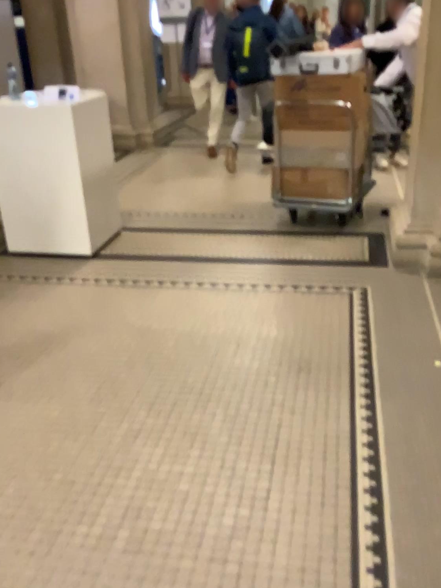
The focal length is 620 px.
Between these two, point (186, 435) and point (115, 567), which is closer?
point (115, 567)

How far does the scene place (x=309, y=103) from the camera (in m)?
4.22

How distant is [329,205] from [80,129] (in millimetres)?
1793

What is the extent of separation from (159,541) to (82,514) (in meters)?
0.29

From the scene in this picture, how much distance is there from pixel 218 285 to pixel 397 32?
2209 mm

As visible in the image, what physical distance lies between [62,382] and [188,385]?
559 millimetres

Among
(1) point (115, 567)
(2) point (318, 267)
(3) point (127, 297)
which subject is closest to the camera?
(1) point (115, 567)

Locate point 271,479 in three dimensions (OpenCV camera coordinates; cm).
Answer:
(17, 63, 210)

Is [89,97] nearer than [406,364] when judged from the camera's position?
No

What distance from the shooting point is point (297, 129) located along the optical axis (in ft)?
14.2

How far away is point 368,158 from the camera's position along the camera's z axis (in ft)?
15.0

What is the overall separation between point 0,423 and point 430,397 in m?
1.72

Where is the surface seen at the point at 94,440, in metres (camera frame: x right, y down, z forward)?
(-0.47, 0.55, 2.34)

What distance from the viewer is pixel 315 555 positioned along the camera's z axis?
179 cm

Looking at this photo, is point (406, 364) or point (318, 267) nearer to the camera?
point (406, 364)

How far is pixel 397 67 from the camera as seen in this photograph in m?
4.41

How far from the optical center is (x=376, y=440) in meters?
2.26

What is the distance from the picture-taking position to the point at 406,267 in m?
3.82

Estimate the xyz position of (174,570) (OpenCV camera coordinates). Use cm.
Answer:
(-13, 79, 177)

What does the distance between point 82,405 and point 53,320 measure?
89 cm

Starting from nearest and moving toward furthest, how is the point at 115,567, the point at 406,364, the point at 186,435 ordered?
the point at 115,567, the point at 186,435, the point at 406,364

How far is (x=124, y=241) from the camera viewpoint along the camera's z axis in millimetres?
4485

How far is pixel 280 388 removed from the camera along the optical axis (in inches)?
103
